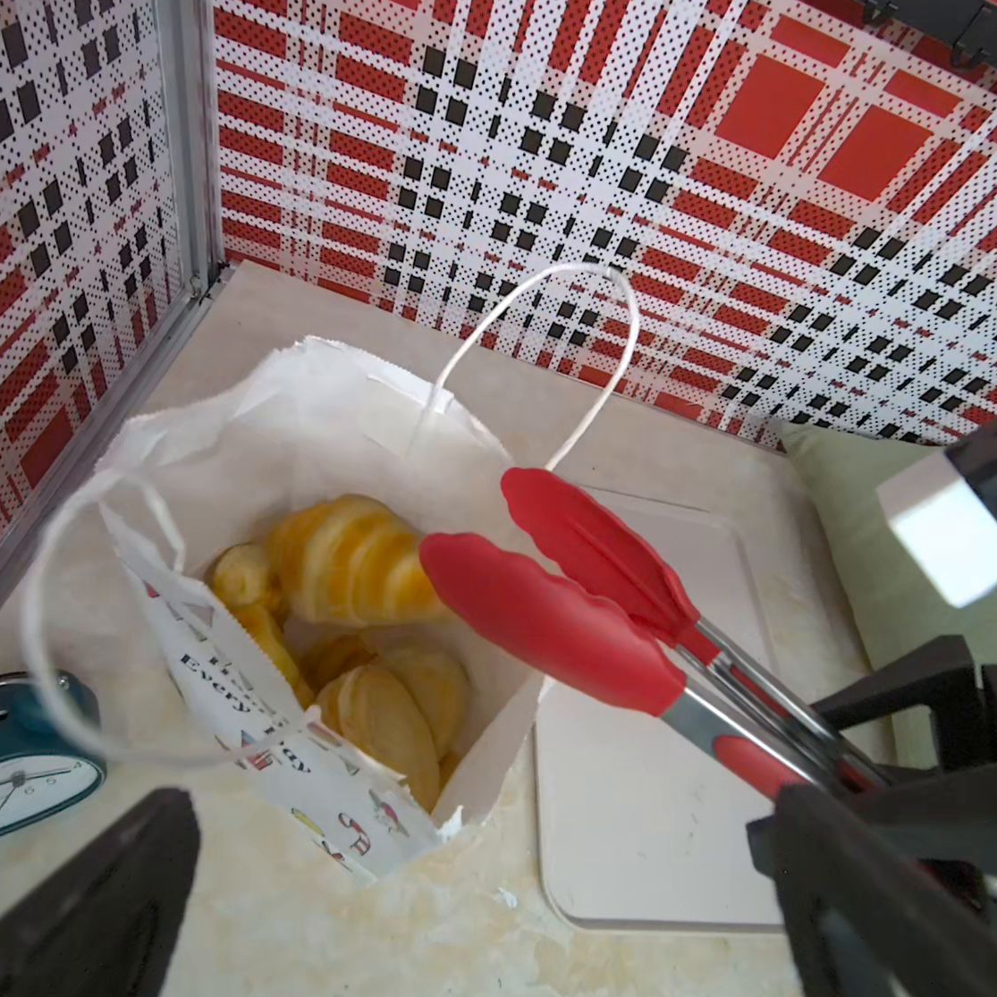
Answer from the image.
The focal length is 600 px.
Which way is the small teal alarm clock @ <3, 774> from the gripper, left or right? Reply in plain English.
It's left for the small teal alarm clock @ <3, 774>.
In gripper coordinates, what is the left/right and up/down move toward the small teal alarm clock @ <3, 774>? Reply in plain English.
To line the gripper up with the small teal alarm clock @ <3, 774> in its own frame, it should move 0.269 metres to the left and 0.205 metres down.
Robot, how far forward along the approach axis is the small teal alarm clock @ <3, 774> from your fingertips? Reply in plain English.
Looks like 0.169 metres.
